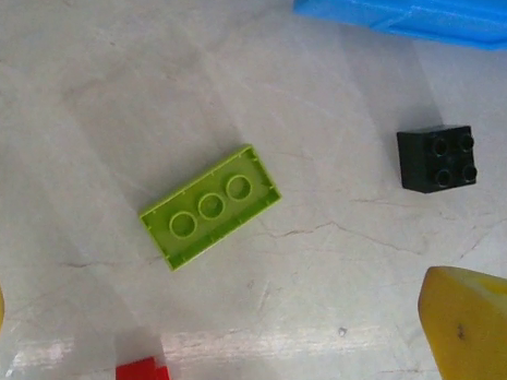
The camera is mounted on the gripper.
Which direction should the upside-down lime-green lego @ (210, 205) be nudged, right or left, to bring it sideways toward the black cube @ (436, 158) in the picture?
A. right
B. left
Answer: A.
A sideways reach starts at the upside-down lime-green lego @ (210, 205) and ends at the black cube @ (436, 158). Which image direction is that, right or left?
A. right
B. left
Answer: A.
